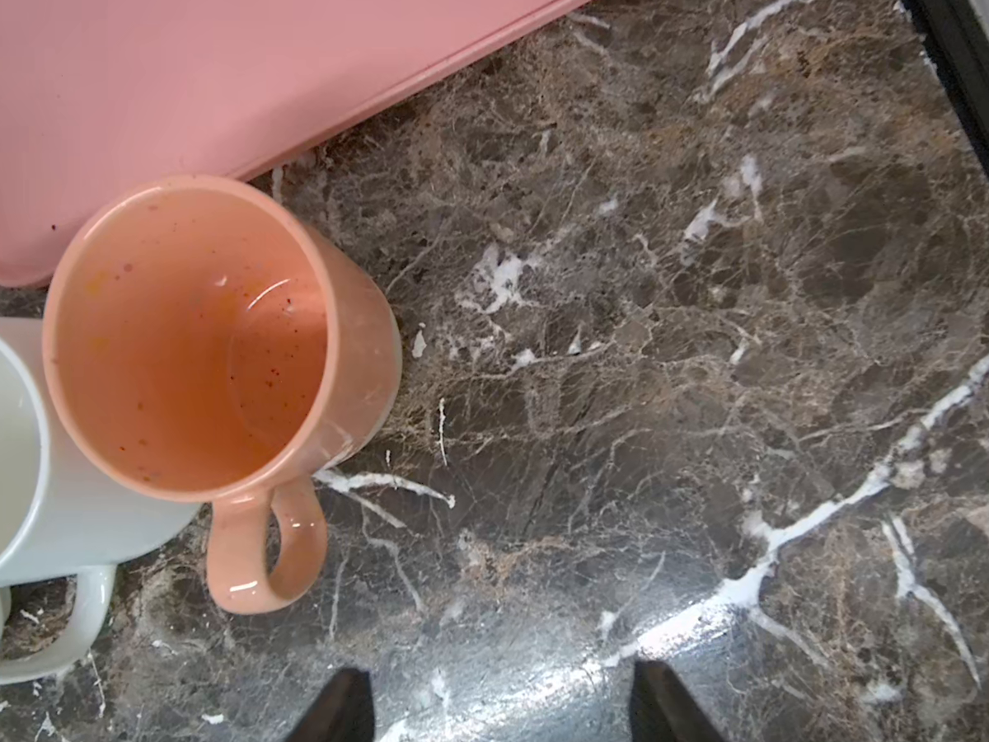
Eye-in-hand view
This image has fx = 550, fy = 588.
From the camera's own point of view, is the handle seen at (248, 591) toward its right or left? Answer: Left
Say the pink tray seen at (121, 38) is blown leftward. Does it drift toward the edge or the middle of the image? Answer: The edge
